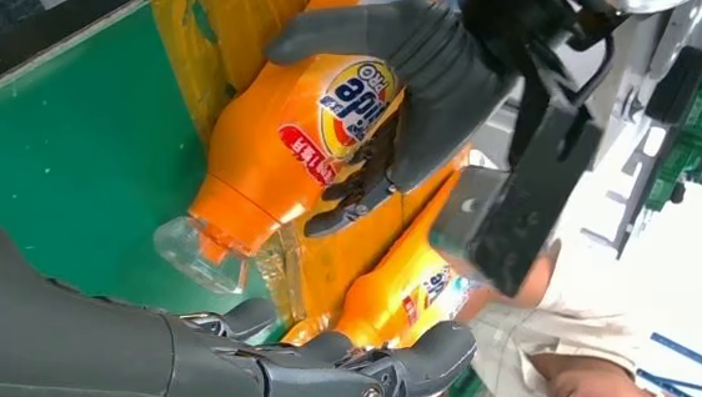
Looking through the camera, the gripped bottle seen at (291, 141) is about 0.291 metres away.
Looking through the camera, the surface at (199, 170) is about 0.324 metres away.
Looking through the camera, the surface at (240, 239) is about 0.303 metres away.
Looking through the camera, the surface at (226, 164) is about 0.300 metres away.
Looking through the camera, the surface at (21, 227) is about 0.249 metres away.
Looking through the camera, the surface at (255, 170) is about 0.295 metres away.
